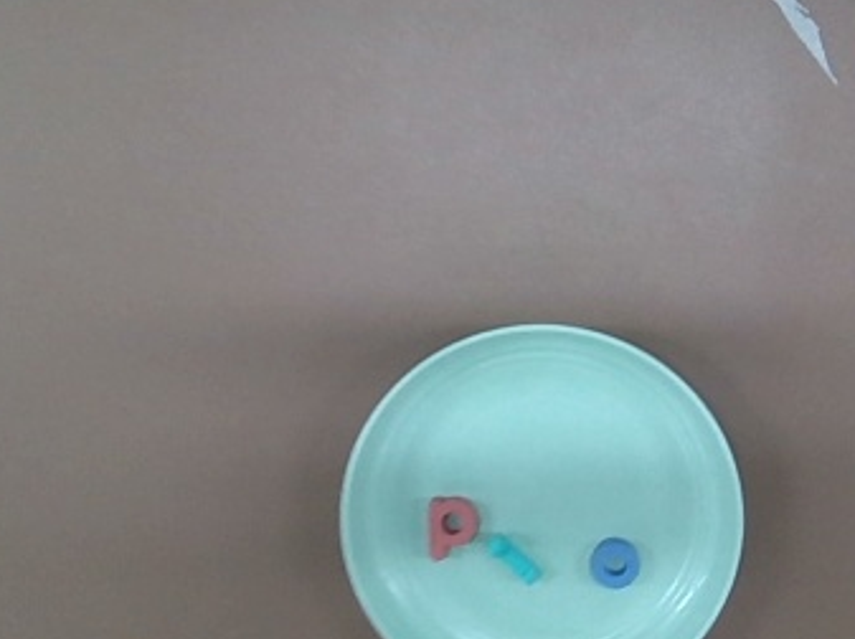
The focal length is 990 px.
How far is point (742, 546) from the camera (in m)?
0.505
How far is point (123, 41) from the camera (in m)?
0.486
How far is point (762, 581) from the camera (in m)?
0.506
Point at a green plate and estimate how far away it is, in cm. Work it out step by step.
Pixel: (574, 442)
Edges: (341, 518), (742, 518)
Apparent span = 742 - 341 = 401 px
Real span ≈ 19.6 cm
Distance from the camera = focal length × real span / apparent span = 990 × 19.6 / 401 = 48.4 cm
